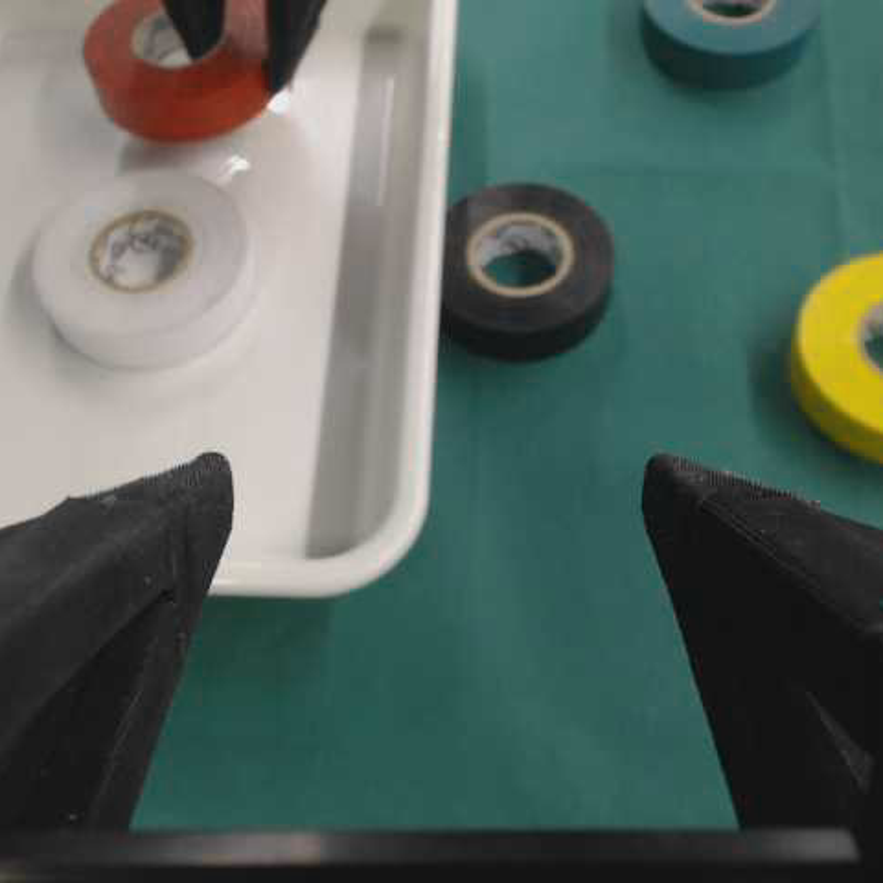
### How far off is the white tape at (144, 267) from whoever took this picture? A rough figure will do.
43 centimeters

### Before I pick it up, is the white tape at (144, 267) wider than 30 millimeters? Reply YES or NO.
YES

